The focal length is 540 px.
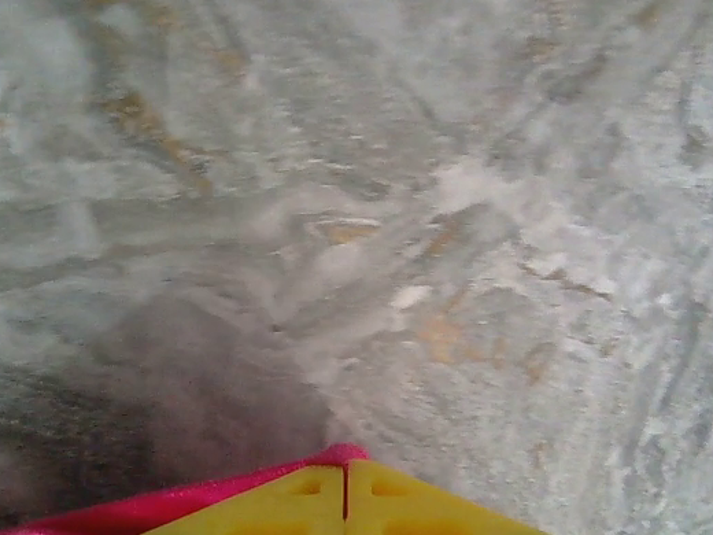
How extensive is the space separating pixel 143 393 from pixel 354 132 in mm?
79

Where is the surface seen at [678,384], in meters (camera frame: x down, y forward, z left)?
(0.049, 0.224, -0.133)

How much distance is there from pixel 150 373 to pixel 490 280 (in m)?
0.097

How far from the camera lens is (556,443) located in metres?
0.202

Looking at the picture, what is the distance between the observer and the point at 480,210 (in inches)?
5.88

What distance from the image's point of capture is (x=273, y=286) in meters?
0.130

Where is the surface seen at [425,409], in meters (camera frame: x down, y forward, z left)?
(0.044, 0.167, -0.021)

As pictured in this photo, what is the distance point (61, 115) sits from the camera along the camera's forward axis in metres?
0.099

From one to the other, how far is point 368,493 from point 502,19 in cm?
11.3

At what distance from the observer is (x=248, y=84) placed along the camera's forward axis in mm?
112

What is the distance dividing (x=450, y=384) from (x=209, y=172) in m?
0.099

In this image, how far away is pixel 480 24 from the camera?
0.130 metres

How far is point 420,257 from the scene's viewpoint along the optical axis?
0.479 feet

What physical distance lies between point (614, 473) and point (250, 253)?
0.634 feet

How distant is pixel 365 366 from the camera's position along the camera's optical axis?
0.151 m

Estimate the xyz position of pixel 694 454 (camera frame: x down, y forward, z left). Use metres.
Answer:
(0.088, 0.252, -0.158)

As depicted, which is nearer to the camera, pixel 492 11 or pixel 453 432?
pixel 492 11

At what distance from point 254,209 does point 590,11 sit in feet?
0.331

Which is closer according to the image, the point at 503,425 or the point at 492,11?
the point at 492,11

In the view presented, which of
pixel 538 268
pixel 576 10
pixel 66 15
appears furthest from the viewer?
pixel 538 268

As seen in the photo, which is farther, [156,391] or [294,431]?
[294,431]

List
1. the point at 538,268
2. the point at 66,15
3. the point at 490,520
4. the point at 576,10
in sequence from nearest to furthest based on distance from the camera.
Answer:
the point at 490,520
the point at 66,15
the point at 576,10
the point at 538,268

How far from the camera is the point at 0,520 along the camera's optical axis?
0.120m
